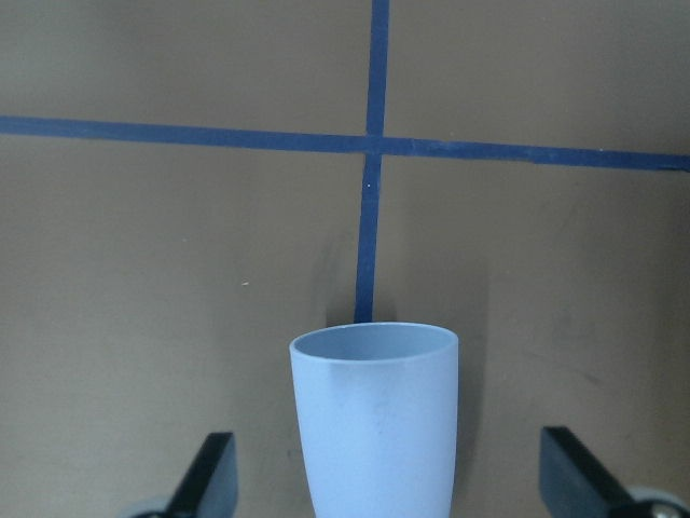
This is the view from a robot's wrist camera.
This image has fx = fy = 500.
Q1. what depth is the cup at (376, 421) at
Options: 33 centimeters | 54 centimeters | 89 centimeters | 20 centimeters
A1. 20 centimeters

Q2. What's the camera depth reading for the surface at (156, 159)?
Options: 28 centimeters | 42 centimeters | 65 centimeters
A2. 28 centimeters

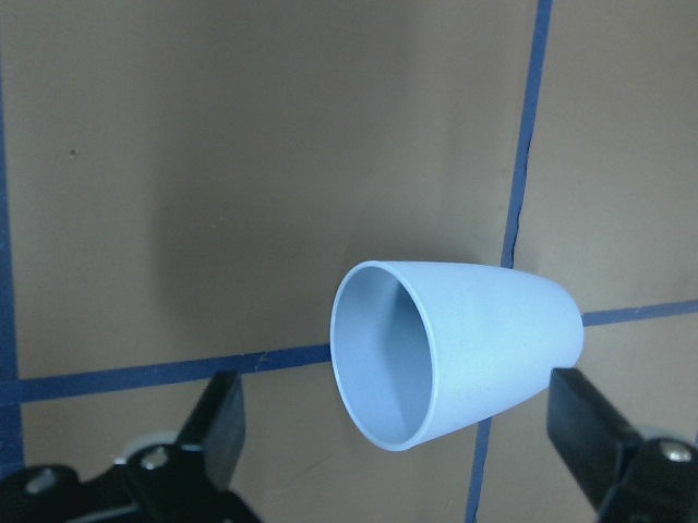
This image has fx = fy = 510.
Q3. what depth is the cup at (459, 349) at
Options: 19 centimeters | 90 centimeters | 195 centimeters | 41 centimeters
A3. 19 centimeters

Q4. What's the camera depth reading for the surface at (61, 287)?
Options: 20 centimeters | 9 centimeters | 42 centimeters
A4. 20 centimeters

